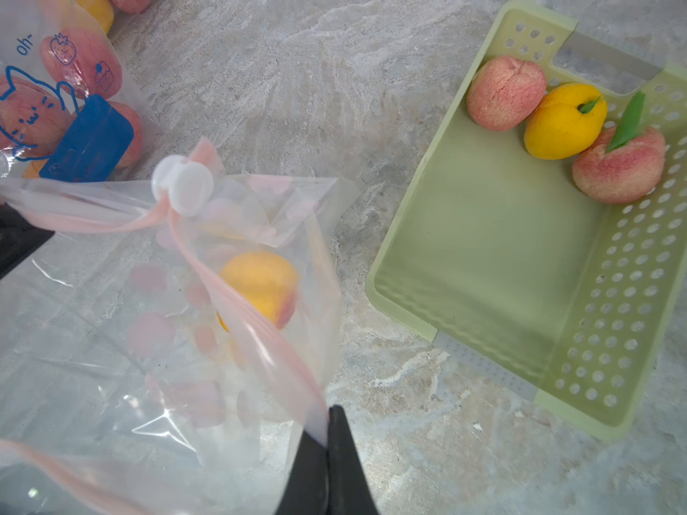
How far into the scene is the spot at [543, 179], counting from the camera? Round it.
34 centimeters

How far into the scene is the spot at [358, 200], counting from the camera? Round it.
33 centimeters

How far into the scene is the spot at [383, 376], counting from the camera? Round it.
30 centimeters

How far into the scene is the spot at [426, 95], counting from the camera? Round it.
36 centimeters

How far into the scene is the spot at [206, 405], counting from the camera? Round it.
29 centimeters

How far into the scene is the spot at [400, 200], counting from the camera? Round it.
33 centimeters

